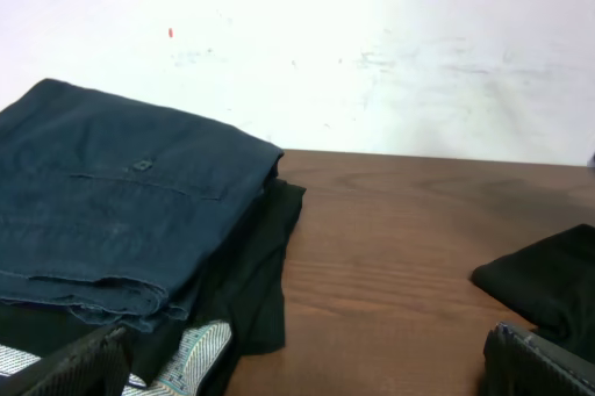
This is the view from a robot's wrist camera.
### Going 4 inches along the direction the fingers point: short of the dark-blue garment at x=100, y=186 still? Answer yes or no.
Yes.

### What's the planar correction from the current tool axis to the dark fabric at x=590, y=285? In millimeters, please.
Right by 267 millimeters / down by 148 millimeters.

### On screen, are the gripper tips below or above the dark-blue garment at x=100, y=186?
Below.

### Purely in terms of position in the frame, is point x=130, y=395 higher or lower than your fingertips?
Lower.

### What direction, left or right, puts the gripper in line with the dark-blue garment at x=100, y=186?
Left.

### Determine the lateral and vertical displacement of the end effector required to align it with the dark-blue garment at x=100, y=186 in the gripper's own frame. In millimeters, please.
Left by 152 millimeters / down by 32 millimeters.

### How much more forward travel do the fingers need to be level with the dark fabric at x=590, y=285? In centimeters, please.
21.7 centimeters.

